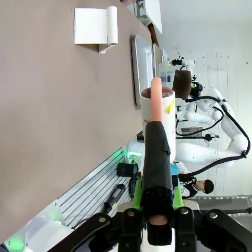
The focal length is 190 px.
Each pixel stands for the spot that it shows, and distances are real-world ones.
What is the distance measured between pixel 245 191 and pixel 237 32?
3419 mm

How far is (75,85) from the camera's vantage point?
0.447 metres

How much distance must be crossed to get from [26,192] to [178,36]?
12.882 ft

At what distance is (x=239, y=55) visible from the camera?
121.03 inches

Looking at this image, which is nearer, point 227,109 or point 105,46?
point 105,46

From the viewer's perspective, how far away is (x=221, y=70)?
3311 millimetres

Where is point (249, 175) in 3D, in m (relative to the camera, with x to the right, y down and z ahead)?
(2.669, 1.083, 3.439)

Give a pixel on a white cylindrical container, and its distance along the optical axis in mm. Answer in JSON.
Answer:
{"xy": [159, 107], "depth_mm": 176}

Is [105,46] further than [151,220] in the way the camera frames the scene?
Yes

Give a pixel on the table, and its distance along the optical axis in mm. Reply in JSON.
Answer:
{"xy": [36, 115], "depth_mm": 333}

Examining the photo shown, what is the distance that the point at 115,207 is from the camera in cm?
92.0

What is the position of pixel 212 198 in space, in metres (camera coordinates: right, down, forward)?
(1.995, 1.695, 3.921)

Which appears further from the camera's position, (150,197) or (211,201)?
(211,201)

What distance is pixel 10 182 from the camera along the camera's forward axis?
266mm

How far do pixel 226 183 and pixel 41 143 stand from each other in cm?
432.8

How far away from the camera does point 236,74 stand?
318.9cm

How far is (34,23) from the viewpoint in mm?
304

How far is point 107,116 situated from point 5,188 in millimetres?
408

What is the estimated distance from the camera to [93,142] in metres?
0.532
